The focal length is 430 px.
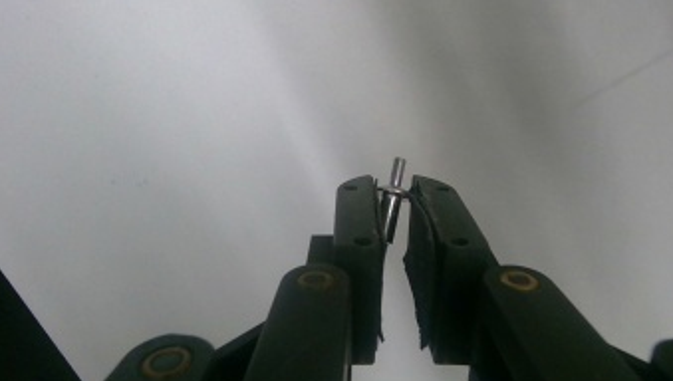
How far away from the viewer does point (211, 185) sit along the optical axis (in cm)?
15.8

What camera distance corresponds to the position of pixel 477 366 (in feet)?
0.24

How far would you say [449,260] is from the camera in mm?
76

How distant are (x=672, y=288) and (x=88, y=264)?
22.8 centimetres

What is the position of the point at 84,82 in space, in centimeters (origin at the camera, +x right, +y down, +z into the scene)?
(-8.6, -3.7, 15.2)

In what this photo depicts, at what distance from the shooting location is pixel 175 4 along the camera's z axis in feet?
0.49

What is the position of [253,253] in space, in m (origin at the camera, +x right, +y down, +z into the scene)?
(-0.031, 0.023, 0.162)

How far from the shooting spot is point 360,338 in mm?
79

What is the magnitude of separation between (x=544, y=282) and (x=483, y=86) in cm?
10.2

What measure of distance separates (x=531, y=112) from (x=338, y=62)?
7.3cm

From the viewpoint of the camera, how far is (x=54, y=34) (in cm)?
15.0

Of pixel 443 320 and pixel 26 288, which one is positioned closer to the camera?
pixel 443 320

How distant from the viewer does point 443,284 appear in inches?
3.04

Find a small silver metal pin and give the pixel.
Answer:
[394,191]

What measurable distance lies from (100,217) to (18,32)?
6.6cm

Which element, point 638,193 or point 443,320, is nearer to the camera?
point 443,320

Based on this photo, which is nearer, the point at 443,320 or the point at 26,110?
the point at 443,320

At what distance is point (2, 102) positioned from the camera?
5.99 inches
